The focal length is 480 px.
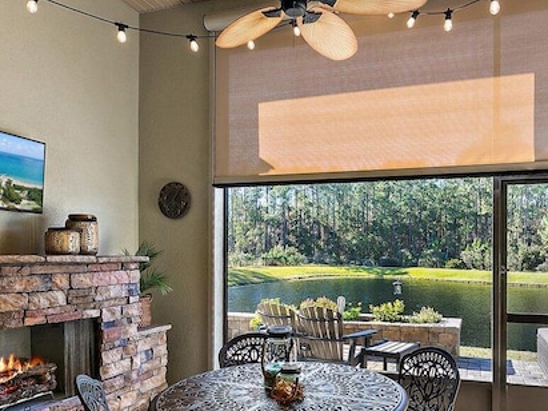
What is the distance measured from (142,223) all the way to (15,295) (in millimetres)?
1738

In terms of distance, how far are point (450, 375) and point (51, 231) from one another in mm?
2786

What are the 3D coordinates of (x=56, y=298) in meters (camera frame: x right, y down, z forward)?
(-1.42, 0.62, 3.36)

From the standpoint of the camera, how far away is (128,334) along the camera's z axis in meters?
3.88

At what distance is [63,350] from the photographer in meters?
3.55

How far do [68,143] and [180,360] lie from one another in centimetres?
211

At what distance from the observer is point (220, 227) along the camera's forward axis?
4.49m

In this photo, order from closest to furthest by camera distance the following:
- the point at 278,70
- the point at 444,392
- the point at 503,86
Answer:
the point at 444,392 → the point at 503,86 → the point at 278,70

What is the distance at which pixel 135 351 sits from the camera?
12.9 ft

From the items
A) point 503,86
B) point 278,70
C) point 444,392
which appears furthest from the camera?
point 278,70

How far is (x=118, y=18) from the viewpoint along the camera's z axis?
15.3 ft

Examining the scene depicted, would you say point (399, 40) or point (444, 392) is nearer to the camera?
point (444, 392)

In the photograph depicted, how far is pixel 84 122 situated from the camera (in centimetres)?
428

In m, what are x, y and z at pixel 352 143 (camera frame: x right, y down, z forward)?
(0.64, -0.50, 3.87)

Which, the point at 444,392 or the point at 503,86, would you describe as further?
the point at 503,86

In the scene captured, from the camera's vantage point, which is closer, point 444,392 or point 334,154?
point 444,392

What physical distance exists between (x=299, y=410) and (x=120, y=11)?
403 centimetres

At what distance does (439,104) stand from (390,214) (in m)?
0.95

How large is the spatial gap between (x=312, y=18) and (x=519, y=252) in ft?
7.77

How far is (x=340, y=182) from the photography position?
397 centimetres

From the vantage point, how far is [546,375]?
3.32 m

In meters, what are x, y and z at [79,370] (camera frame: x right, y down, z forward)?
(-1.38, 1.19, 3.58)

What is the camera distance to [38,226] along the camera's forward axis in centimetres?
383
